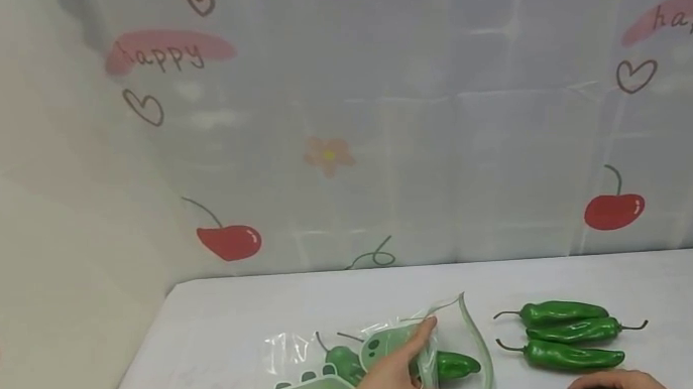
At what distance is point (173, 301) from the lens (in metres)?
0.842

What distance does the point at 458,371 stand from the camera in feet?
1.904

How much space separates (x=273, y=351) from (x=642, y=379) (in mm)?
491

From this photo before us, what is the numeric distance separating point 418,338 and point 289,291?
32.8 centimetres

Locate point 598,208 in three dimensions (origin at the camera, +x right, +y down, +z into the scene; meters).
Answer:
(0.388, 0.020, 0.689)

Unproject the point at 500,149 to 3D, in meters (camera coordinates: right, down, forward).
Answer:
(0.211, -0.070, 0.650)

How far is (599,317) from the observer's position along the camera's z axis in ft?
1.985

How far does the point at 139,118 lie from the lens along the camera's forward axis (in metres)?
0.694

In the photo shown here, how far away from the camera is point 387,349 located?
61.6 cm

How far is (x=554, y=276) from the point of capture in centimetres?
72.2

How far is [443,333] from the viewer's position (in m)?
0.668

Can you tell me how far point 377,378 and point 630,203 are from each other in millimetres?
487

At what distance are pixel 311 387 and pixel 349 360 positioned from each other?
0.063 metres

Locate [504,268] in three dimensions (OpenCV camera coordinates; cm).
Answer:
(26.2, 13.6, 76.6)

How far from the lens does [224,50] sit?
1.987 ft

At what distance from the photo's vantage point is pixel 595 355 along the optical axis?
1.792ft

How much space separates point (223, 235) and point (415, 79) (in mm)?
413

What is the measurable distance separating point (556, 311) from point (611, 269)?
0.169m
